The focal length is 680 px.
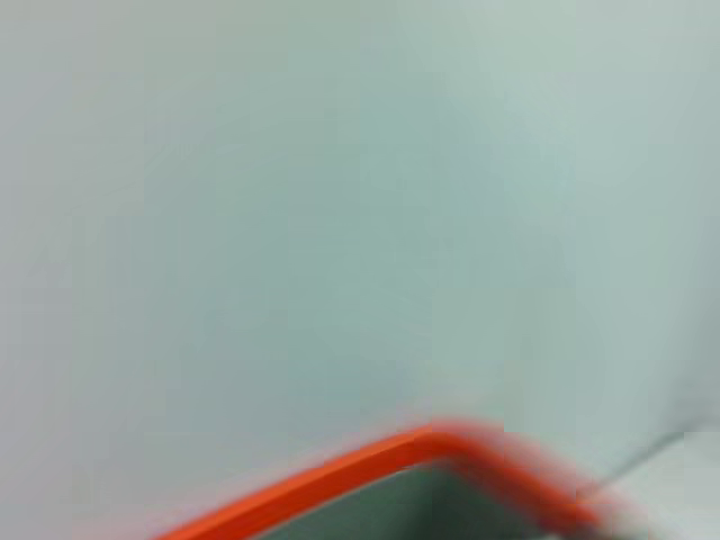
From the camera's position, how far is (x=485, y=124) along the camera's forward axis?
1.181 feet

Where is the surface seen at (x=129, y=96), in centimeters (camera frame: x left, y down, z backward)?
(8.2, -6.6, -25.4)

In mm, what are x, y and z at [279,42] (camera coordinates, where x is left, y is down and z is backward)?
(29, -94, -277)

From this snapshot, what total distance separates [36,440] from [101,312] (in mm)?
62

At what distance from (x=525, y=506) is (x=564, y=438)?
0.134 metres

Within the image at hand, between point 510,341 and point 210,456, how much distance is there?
0.703ft

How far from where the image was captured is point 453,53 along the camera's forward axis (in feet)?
1.078

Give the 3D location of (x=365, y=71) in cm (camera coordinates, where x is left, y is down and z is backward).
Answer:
(-0.5, -9.0, -30.5)

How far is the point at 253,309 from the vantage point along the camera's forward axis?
327 mm

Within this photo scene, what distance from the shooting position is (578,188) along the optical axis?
1.419ft

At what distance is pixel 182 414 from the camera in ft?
1.077

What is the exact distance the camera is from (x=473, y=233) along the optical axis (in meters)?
0.392

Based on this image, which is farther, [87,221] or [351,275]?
[351,275]

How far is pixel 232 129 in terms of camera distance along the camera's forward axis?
11.11 inches

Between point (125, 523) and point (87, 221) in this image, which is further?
point (125, 523)

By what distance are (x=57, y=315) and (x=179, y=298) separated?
1.96 inches

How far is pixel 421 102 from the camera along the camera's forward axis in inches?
13.00

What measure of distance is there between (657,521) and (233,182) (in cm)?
55.6

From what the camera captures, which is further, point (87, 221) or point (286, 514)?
point (286, 514)

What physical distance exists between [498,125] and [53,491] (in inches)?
11.01

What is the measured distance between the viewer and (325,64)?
0.293 meters

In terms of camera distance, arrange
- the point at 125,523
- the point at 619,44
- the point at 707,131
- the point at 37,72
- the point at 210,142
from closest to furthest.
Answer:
1. the point at 37,72
2. the point at 210,142
3. the point at 125,523
4. the point at 619,44
5. the point at 707,131

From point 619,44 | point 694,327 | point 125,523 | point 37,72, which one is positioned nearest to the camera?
point 37,72
